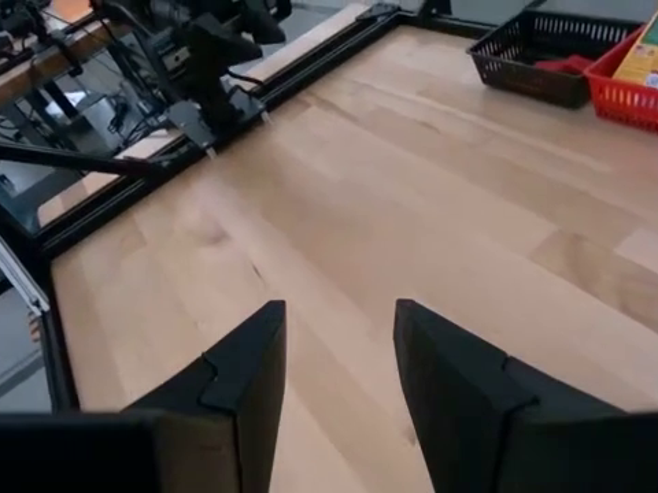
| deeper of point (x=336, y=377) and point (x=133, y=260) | point (x=133, y=260) |
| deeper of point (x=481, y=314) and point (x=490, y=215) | point (x=490, y=215) |
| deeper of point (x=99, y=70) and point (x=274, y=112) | point (x=99, y=70) |
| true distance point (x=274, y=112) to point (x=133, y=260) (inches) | 13.1 |
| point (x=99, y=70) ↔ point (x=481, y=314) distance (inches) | 143.7 |
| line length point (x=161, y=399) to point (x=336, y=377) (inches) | 13.6 |
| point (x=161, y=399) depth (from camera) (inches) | 2.3 |
